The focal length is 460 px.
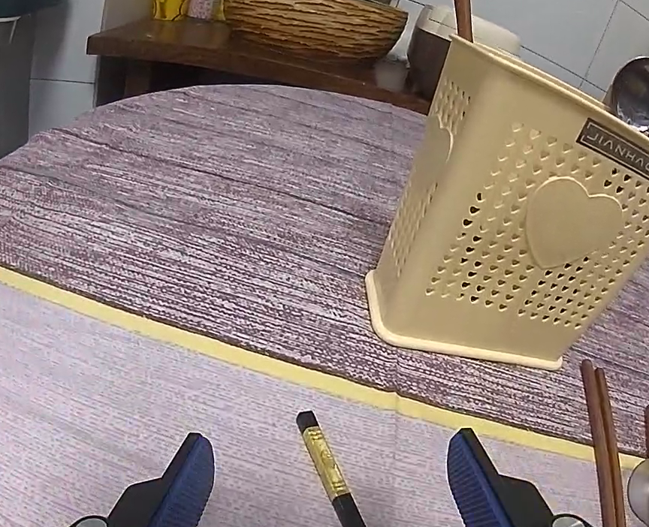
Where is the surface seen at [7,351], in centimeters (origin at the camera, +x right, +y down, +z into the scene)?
(-14.3, 3.5, 17.0)

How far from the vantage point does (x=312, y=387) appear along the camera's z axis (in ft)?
0.672

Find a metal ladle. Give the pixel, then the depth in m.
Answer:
[640,92], 0.204 m

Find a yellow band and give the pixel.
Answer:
[147,326]

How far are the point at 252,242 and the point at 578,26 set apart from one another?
4.255 feet

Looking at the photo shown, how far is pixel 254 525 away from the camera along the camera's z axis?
0.473 feet

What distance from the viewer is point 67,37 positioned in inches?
29.47

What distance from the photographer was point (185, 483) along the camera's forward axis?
0.091m

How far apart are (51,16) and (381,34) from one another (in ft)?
2.174

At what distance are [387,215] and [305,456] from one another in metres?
0.226

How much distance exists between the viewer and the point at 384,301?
0.248 meters

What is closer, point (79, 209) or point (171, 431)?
point (171, 431)

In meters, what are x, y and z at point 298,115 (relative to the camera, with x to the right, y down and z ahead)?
(-0.029, -0.169, 0.507)

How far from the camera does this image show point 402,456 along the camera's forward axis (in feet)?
0.608

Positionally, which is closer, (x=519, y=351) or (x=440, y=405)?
(x=440, y=405)

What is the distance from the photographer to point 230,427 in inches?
6.93

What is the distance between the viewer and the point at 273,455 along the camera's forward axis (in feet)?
0.560

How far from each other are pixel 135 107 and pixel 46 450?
1.198ft

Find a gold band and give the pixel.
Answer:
[325, 461]

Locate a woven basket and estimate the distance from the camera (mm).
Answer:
[312, 16], 732 mm

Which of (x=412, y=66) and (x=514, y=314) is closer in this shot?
(x=514, y=314)

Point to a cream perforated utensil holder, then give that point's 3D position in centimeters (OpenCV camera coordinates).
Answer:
[533, 222], at (9.5, -2.1, 19.5)
